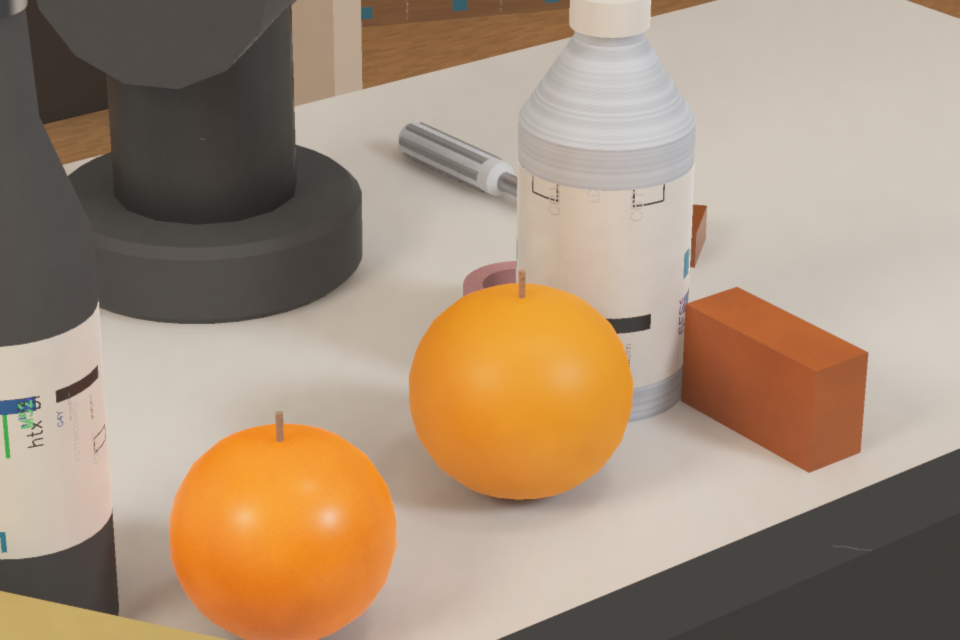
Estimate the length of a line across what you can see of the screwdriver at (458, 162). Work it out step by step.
True span ~ 1.8 cm
Edge pixels: (452, 177), (468, 143)
Apparent span = sqrt((468 - 452)**2 + (177 - 143)**2) = 38 px
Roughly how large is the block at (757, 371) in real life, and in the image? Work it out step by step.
True span ~ 7.9 cm
Edge pixels: (684, 335), (862, 424)
Apparent span = sqrt((862 - 684)**2 + (424 - 335)**2) = 199 px
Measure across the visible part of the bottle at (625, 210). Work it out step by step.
True span ~ 6.6 cm
Edge pixels: (517, 209), (691, 212)
Apparent span = sqrt((691 - 517)**2 + (212 - 209)**2) = 174 px
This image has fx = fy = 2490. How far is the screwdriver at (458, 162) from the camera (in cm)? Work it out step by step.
Distance = focal length * true span / apparent span = 2490 * 1.8 / 38 = 117.9 cm
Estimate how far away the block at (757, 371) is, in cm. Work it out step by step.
Distance = focal length * true span / apparent span = 2490 * 7.9 / 199 = 98.8 cm
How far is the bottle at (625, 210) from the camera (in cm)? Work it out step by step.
Distance = focal length * true span / apparent span = 2490 * 6.6 / 174 = 94.4 cm
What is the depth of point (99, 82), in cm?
351.1
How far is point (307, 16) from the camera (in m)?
2.82
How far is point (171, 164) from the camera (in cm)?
103.9
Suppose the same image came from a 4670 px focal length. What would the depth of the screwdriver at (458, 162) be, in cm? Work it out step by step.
Distance = focal length * true span / apparent span = 4670 * 1.8 / 38 = 221.2 cm
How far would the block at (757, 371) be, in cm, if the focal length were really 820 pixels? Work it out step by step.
Distance = focal length * true span / apparent span = 820 * 7.9 / 199 = 32.6 cm
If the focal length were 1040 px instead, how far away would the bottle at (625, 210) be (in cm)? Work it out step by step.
Distance = focal length * true span / apparent span = 1040 * 6.6 / 174 = 39.4 cm
